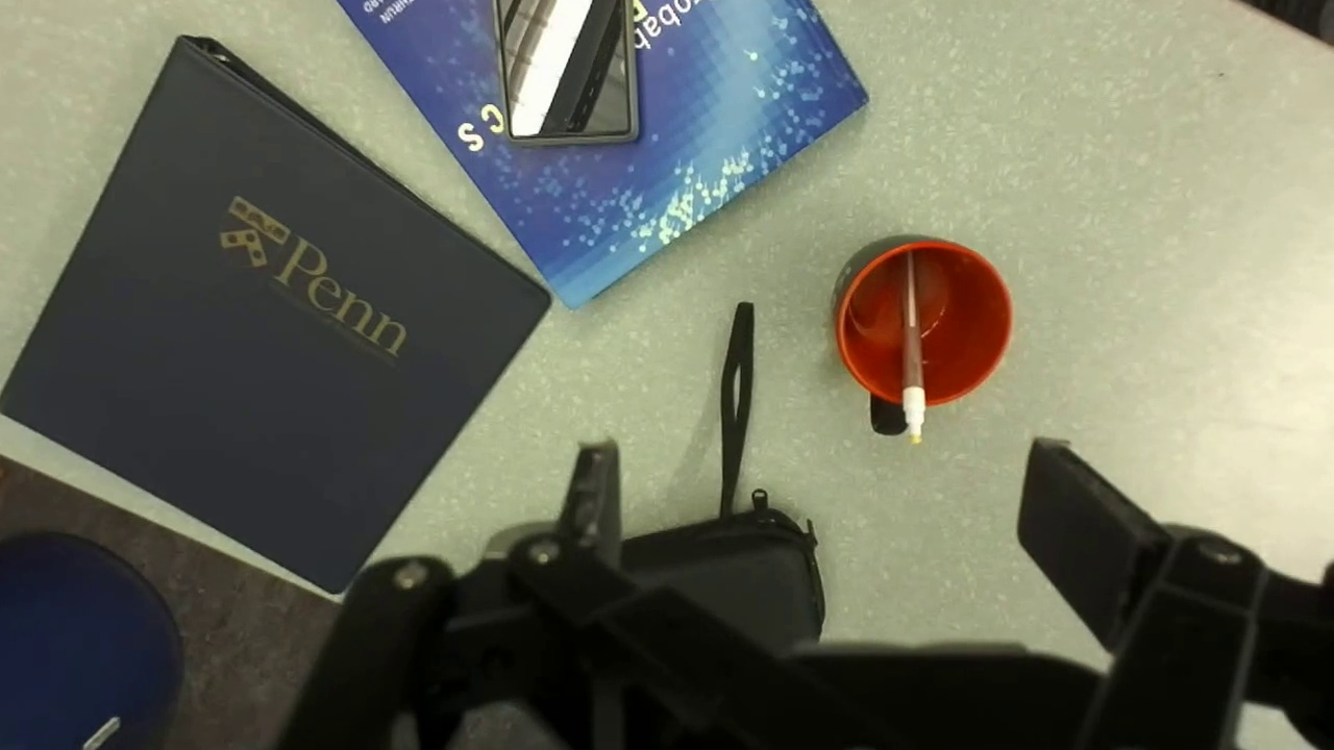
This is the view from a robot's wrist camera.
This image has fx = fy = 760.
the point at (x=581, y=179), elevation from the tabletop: 3.3 centimeters.
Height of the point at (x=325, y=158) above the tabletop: 1.7 centimeters.
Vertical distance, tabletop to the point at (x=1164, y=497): 0.0 centimeters.
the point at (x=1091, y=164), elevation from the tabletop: 0.0 centimeters.
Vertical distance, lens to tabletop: 48.3 centimeters.
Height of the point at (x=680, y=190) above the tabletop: 3.3 centimeters.
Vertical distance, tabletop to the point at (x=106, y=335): 2.6 centimeters.
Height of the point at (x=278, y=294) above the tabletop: 1.8 centimeters.
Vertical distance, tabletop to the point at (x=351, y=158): 1.6 centimeters.
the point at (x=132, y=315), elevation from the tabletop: 2.5 centimeters.
